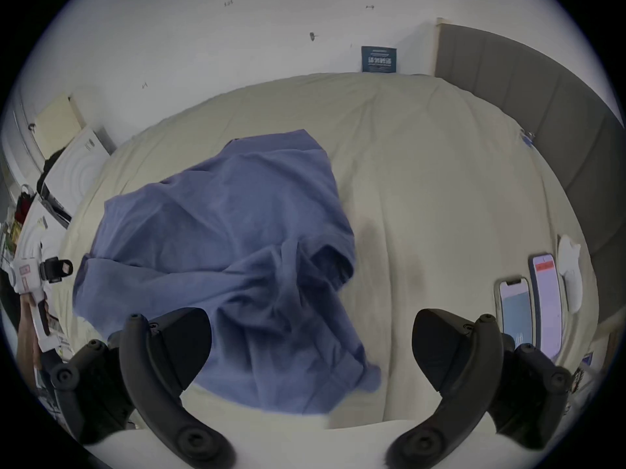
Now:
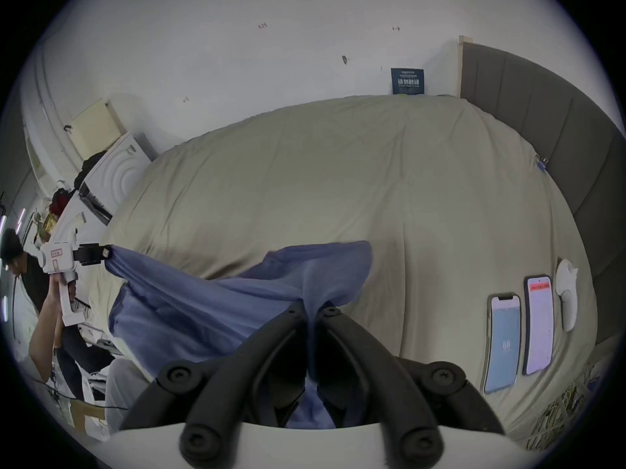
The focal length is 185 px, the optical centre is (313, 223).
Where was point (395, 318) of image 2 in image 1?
[379, 327]
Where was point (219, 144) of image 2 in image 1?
[172, 127]
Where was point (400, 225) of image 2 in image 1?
[375, 198]
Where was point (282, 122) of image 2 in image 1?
[239, 99]
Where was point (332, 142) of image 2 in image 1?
[291, 111]
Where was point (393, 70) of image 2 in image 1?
[364, 48]
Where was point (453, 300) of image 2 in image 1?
[455, 294]
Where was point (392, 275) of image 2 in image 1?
[369, 265]
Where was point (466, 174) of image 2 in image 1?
[450, 143]
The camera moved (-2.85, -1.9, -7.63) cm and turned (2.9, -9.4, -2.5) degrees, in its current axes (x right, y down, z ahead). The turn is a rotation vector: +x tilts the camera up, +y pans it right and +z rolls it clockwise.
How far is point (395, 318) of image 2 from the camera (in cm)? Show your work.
Match in image 1: (379, 327)
Lens distortion: too large to triangulate
Depth ~ 20.2 cm
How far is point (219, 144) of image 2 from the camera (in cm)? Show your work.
Match in image 1: (172, 127)
Lens distortion: too large to triangulate
Depth ~ 70.2 cm
